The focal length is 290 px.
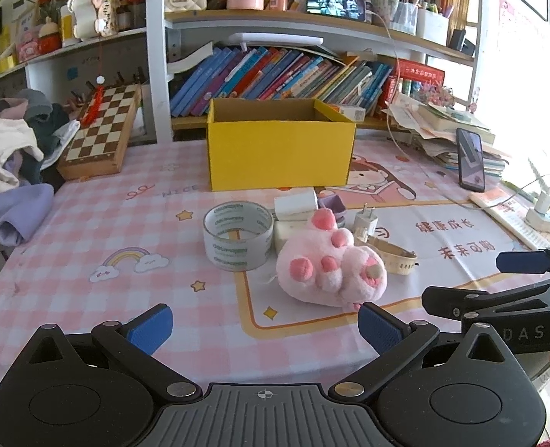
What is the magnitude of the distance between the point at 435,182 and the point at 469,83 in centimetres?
51.9

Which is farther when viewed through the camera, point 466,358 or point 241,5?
point 241,5

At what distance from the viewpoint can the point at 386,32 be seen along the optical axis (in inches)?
23.38

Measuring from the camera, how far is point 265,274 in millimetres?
318

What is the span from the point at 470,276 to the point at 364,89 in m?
0.64

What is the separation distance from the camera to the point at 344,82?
0.74 metres

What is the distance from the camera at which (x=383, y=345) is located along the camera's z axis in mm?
107

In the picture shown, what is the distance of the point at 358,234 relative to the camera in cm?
31.5

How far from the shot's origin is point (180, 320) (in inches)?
10.14

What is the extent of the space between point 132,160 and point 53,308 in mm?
407

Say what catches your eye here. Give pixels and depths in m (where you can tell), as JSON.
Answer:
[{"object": "checked tablecloth", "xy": [112, 217], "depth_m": 0.393}, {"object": "watch", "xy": [396, 258], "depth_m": 0.284}, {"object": "tape roll", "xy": [237, 235]}, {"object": "plush paw toy", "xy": [331, 263], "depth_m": 0.248}, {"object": "yellow box", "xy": [281, 144], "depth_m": 0.435}]

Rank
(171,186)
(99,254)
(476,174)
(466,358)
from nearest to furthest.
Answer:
(466,358) < (99,254) < (171,186) < (476,174)

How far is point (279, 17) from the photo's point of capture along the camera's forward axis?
561 mm

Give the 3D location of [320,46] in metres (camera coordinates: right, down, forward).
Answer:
(0.129, -0.492, 0.678)

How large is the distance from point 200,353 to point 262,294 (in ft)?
0.30

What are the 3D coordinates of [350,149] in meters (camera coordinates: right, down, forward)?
(0.127, -0.125, 0.461)

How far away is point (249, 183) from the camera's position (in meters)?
0.47

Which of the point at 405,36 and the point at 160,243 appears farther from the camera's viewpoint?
the point at 405,36
